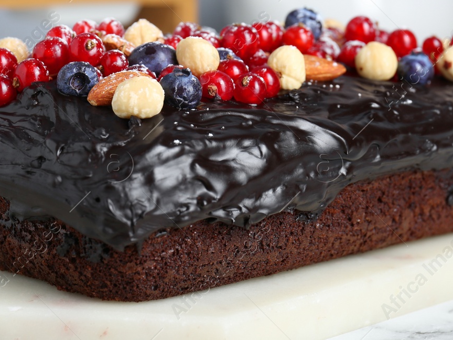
Tell me the width of the hazelnut at [139, 98] in the real world. Report lengths in cm. Just the number.
1.3

Find the distance between the chocolate sponge cake at [233, 180] and the camera. Report lengths in cm. Just the number.
41.8

How far off is the hazelnut at [139, 98] from the chocolate sponge cake at [233, 180]? Report lengths in cm. Just the number.
3.8

